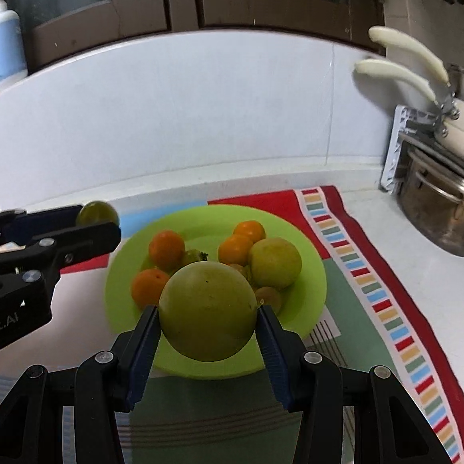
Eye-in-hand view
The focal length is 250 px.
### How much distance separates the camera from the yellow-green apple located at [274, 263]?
8.2 in

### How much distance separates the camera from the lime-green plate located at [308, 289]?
8.3 in

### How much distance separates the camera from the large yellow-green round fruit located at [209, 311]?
3.7 in

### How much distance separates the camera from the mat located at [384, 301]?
8.0 in

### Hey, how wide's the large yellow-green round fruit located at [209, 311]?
1.7 in

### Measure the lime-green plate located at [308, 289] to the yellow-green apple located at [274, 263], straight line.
1.7 in

